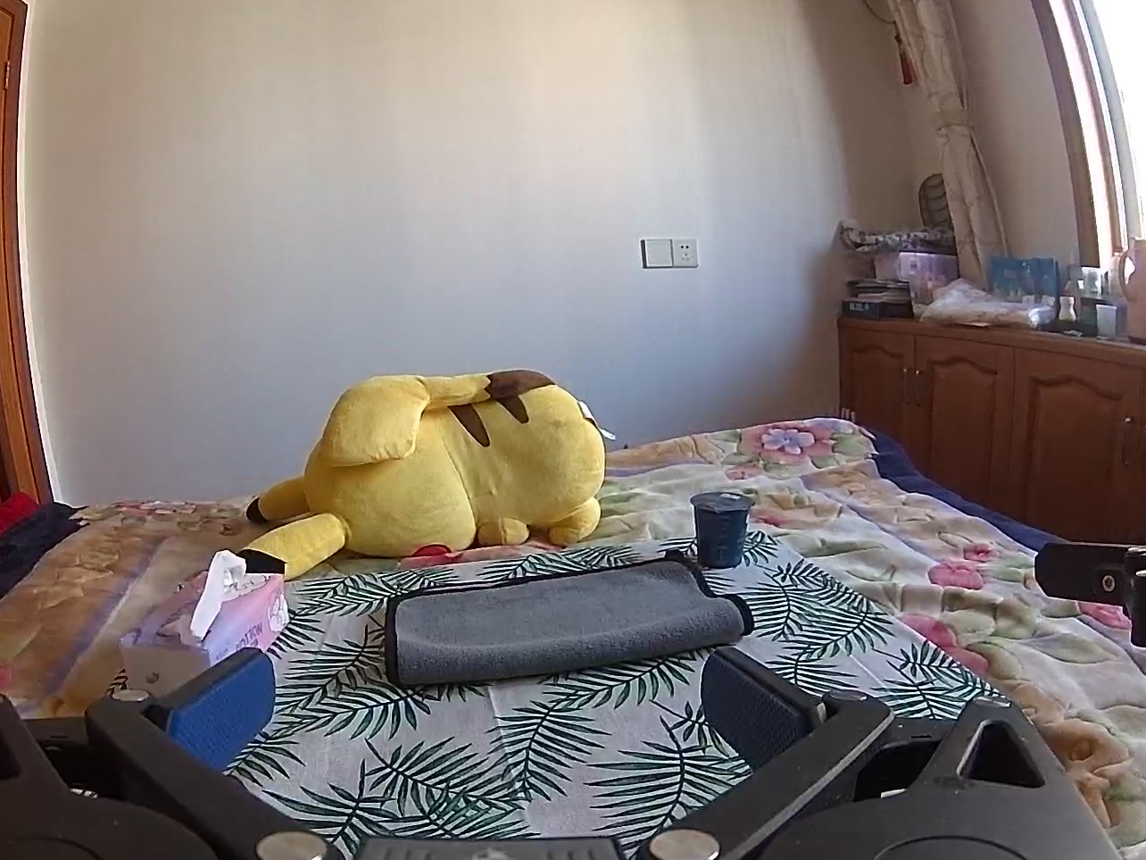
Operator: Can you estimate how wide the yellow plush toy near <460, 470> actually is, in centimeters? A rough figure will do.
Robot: I'd put it at 23 cm.
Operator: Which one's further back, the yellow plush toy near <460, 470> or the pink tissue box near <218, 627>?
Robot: That's the yellow plush toy.
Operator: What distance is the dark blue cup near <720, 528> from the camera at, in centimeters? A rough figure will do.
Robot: Around 65 cm.
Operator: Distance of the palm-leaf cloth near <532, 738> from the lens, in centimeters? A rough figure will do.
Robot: Roughly 41 cm from the viewpoint.
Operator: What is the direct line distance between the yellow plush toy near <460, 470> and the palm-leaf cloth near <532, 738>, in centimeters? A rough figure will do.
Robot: Best guess: 45 cm.
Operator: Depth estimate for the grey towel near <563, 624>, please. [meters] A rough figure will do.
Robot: 0.55 m.
